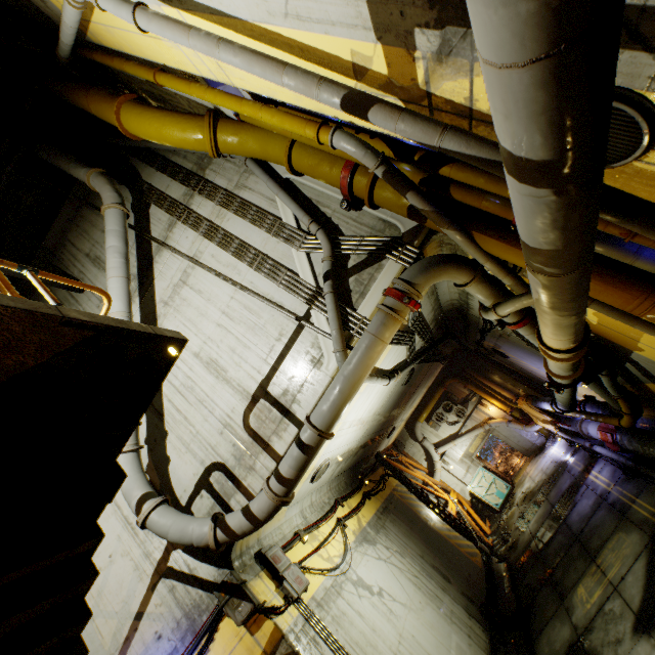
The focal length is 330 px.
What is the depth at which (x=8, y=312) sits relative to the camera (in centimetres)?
264

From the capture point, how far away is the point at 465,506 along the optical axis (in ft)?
65.5

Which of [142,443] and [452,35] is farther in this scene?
[142,443]

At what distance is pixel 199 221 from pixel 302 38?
19.4 ft

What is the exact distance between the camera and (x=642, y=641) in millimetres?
6410

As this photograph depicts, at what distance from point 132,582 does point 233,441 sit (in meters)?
3.37

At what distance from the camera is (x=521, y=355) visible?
13164mm

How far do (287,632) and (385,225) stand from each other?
27.0 feet

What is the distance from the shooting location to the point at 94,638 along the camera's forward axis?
620 cm

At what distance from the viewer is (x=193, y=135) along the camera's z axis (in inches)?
287

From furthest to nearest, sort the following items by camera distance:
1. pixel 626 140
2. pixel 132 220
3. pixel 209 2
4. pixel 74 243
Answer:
pixel 74 243
pixel 132 220
pixel 209 2
pixel 626 140

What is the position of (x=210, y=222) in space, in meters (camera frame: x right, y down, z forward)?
(-3.08, -2.76, 8.61)

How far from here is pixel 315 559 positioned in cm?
847

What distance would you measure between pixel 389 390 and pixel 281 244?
21.8 ft

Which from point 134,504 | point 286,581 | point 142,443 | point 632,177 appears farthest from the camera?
point 142,443

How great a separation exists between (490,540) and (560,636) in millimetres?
9021

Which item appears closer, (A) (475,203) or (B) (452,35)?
(B) (452,35)

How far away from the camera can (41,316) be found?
2.84 m

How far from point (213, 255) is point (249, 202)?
165cm

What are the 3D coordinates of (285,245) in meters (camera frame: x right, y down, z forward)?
(-1.00, -1.94, 7.70)

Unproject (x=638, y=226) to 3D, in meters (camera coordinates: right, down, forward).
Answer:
(2.70, -0.87, 2.84)

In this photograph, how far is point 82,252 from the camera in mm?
10773

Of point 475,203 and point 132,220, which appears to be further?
point 132,220
